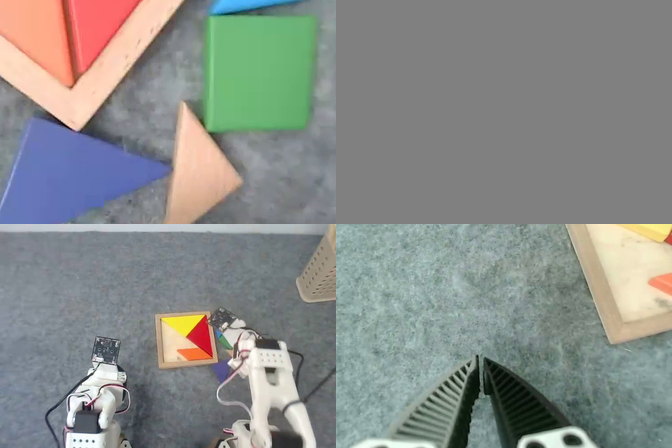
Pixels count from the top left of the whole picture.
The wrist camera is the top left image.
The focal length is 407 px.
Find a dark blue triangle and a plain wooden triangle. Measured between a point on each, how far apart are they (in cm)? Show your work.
Dark blue triangle: at (69, 183), depth ~ 13.3 cm
Plain wooden triangle: at (194, 173), depth ~ 14.1 cm
Gap in the image plane ~ 4.1 cm
Depth gap = 14.1 - 13.3 = 0.8 cm
Total distance = sqrt(gap in the image plane**2 + depth gap**2) = sqrt(4.1**2 + 0.8**2) = 4.2 cm
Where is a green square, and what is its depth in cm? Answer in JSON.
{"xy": [259, 72], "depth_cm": 13.3}
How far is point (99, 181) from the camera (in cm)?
13.5
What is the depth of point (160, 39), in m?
0.133
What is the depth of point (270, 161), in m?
0.152
